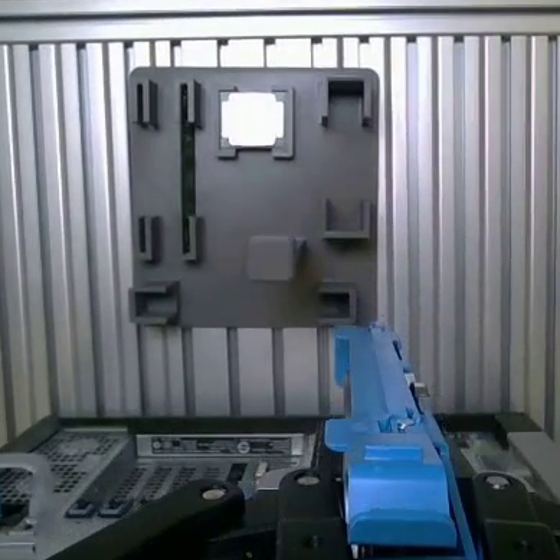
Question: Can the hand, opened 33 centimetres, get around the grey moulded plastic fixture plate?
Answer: yes

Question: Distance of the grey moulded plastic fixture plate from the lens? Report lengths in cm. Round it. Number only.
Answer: 47

